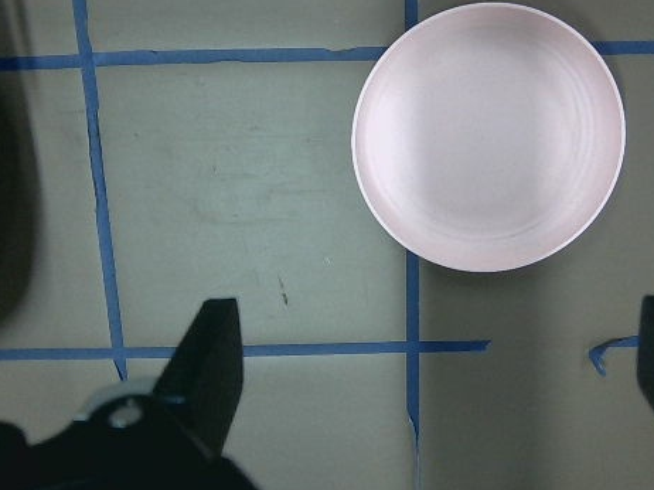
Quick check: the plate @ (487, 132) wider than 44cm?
no

